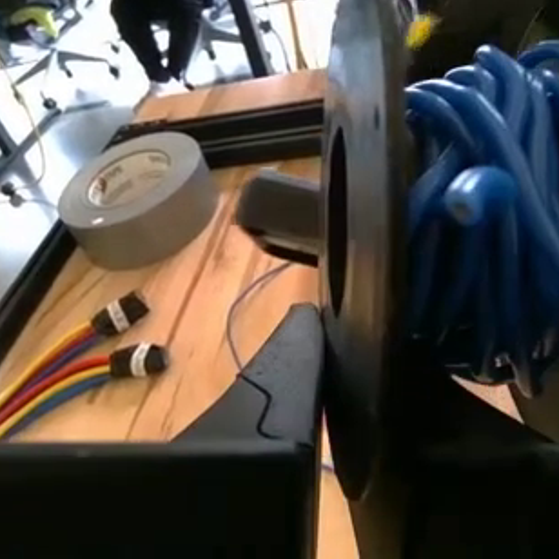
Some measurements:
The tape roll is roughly 12.8 cm across.
